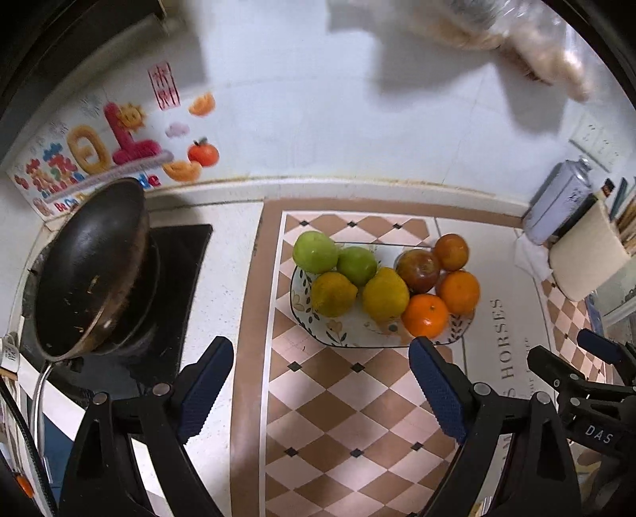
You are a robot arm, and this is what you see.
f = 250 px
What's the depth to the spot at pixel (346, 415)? 0.273 meters
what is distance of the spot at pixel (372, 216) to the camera 0.430 meters
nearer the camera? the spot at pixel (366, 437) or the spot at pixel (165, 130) The spot at pixel (366, 437)
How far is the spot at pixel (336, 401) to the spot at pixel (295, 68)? 0.441 meters
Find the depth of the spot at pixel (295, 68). 0.240 meters
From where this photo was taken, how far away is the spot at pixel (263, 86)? 0.264 meters
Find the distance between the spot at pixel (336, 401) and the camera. 0.283 meters
